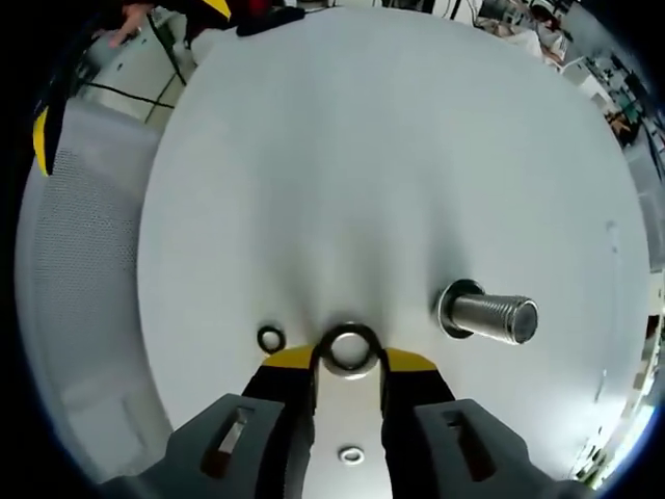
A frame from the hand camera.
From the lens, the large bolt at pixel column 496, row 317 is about 65 mm away.
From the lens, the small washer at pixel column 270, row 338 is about 119 mm away.
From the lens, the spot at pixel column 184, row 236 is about 130 mm away.
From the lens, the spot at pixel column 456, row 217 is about 127 mm away.
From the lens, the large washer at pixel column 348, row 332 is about 117 mm away.
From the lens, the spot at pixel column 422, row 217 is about 127 mm away.
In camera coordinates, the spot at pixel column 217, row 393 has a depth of 113 mm.
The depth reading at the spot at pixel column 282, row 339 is 118 mm.
